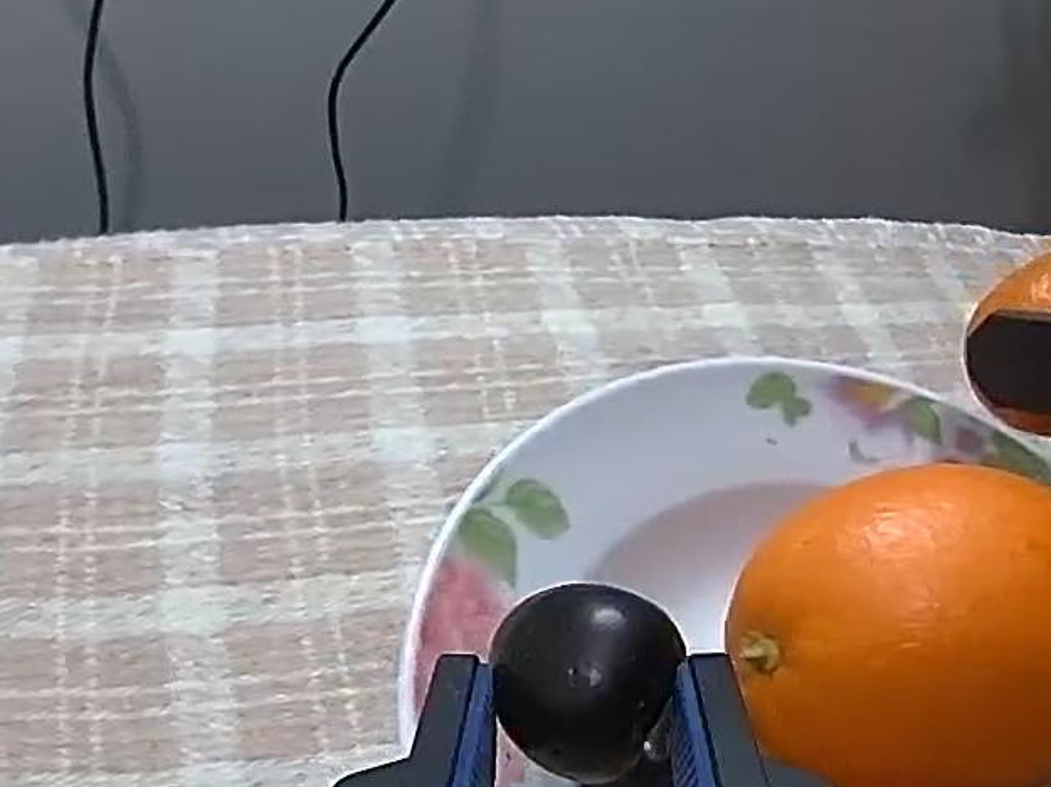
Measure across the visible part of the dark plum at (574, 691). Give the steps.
True size ≈ 2.3 cm
Opposite edges: (548, 771), (610, 586)
Size in pixels = √((610 − 548)² + (771 − 586)²) = 195 px
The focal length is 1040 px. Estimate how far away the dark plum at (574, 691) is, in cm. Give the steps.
Distance = focal length × true size ÷ size in pixels = 1040 × 2.3 ÷ 195 = 12.3 cm
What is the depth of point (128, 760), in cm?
16.6
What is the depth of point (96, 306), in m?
0.238
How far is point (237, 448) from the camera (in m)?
0.220
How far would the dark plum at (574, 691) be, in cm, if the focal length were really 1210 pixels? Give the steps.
Distance = focal length × true size ÷ size in pixels = 1210 × 2.3 ÷ 195 = 14.3 cm
